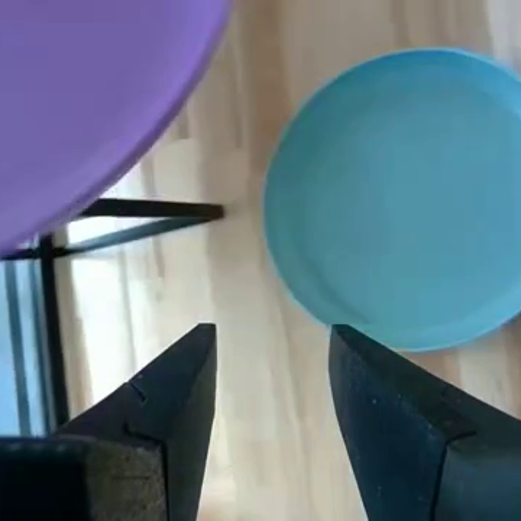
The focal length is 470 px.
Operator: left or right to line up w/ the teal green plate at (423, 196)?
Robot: right
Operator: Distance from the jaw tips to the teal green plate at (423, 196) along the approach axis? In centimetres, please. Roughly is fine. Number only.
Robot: 20
